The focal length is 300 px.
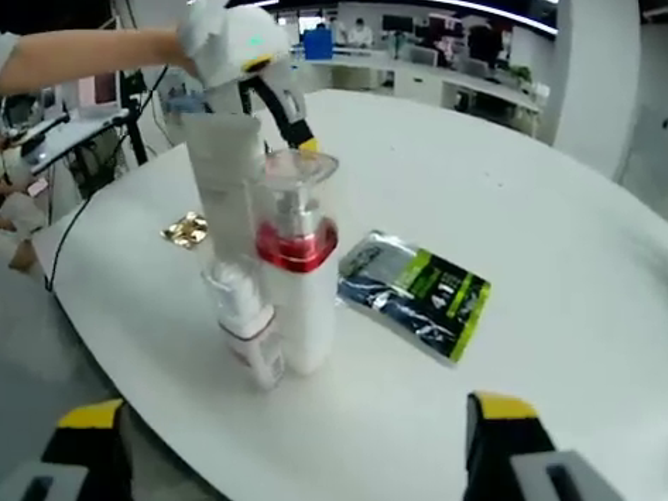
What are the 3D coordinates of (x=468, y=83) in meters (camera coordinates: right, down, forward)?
(1.085, -1.304, 1.890)

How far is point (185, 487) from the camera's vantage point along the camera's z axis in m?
0.146

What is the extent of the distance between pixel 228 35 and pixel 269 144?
0.443 meters

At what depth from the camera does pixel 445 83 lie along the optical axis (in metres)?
1.950

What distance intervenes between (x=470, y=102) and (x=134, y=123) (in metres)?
3.201

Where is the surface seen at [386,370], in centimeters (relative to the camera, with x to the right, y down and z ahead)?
(4.5, 9.7, 22.6)

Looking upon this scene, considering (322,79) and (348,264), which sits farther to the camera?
(322,79)

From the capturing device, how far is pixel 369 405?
0.665ft

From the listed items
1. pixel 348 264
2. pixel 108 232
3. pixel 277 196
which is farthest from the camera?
pixel 108 232

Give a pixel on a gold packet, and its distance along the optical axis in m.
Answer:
(184, 227), 0.368 m

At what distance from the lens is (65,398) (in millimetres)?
169

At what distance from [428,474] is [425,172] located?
46.4 centimetres

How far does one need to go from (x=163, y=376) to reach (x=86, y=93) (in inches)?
32.43

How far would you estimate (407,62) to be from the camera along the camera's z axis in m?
2.619

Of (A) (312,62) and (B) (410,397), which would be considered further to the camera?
(A) (312,62)

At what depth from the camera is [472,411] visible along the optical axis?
0.089m

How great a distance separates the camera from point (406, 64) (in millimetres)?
2477

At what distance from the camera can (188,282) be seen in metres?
0.292

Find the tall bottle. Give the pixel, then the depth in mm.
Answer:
[297, 271], 145 mm
